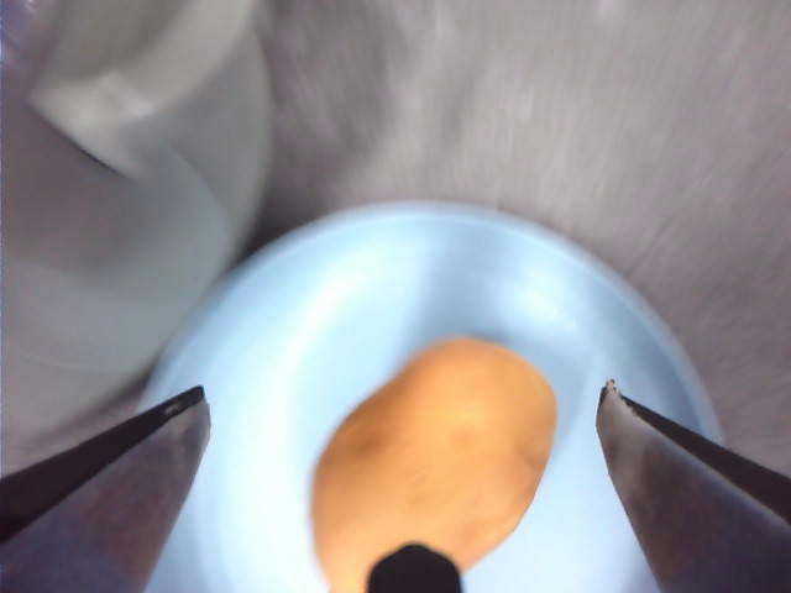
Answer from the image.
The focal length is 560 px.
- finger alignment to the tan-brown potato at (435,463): right 0.9 cm; down 2.9 cm
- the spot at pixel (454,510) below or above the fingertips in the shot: below
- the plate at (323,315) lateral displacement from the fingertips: left 3.3 cm
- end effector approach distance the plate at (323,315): 9.4 cm
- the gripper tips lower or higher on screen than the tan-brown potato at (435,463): higher
